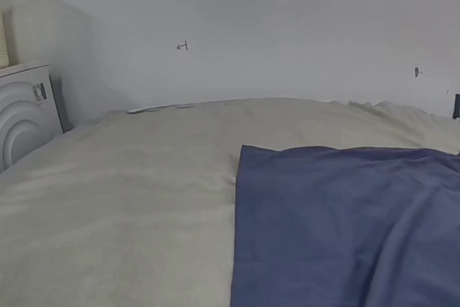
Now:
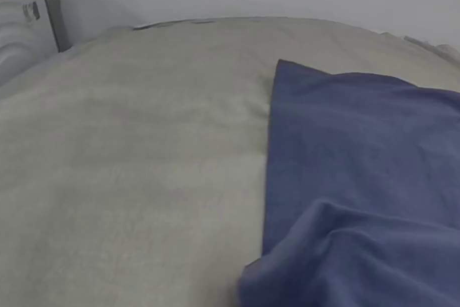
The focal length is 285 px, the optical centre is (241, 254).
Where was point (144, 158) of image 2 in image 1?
[168, 210]
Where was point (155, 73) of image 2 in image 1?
[161, 158]
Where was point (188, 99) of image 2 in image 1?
[187, 176]
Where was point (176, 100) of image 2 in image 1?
[179, 177]
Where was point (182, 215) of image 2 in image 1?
[194, 234]
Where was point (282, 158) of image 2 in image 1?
[243, 205]
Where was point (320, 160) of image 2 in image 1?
[263, 204]
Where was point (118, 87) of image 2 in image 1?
[137, 168]
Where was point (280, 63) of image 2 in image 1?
[243, 148]
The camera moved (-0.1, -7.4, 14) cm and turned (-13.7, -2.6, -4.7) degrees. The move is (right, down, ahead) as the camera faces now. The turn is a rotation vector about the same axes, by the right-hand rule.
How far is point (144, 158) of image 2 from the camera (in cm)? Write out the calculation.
Match in image 1: (168, 210)
Lens distortion: too large to triangulate
Depth ≈ 17.8 cm
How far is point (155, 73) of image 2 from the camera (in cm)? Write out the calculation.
Match in image 1: (161, 158)
Lens distortion: too large to triangulate
Depth ≈ 29.2 cm
